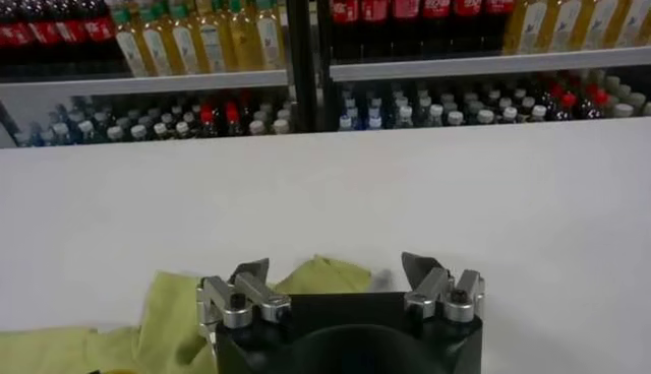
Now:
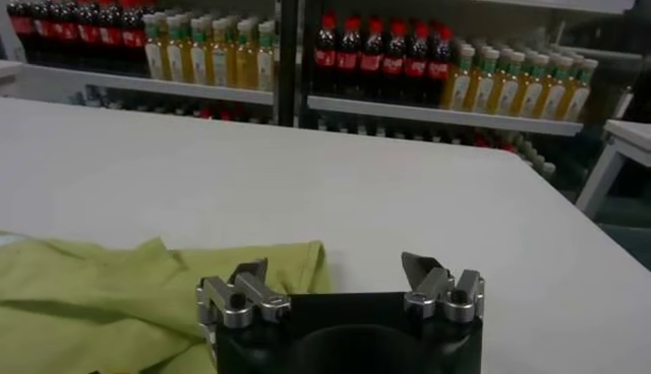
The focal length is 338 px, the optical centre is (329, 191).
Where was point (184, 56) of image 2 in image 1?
[166, 41]
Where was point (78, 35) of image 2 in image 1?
[33, 36]
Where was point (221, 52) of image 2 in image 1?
[211, 27]
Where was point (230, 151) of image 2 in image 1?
[249, 201]
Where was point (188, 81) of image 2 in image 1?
[178, 73]
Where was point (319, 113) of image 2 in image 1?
[344, 84]
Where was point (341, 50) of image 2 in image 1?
out of view
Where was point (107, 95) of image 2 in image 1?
[92, 102]
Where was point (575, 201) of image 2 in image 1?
out of view
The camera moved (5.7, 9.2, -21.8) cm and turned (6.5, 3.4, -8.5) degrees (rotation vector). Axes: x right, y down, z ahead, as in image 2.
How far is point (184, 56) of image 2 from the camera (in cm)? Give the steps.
Match in image 1: (166, 41)
Lens distortion: small
Without the rotation = (166, 41) rotated by (-6.5, -3.4, 8.5) degrees = (170, 58)
Shift in x = 170 - 184 = -14 px
Pixels from centre = 170 - 329 = -159 px
Depth = (focal length * move right - pixels from centre * move ahead) / shift = (338 * 5.7 - (-159) * (-21.8)) / (-14) = (1926.6 - 3466.2) / (-14) = -1539.6 / (-14) = 110.0 cm
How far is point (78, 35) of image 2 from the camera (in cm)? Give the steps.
Match in image 1: (33, 36)
Lens distortion: small
Without the rotation = (33, 36) rotated by (-6.5, -3.4, 8.5) degrees = (37, 31)
Shift in x = 37 - 78 = -41 px
Pixels from centre = 37 - 329 = -292 px
Depth = (focal length * move right - pixels from centre * move ahead) / shift = (338 * 5.7 - (-292) * (-21.8)) / (-41) = (1926.6 - 6365.6) / (-41) = -4439 / (-41) = 108.3 cm
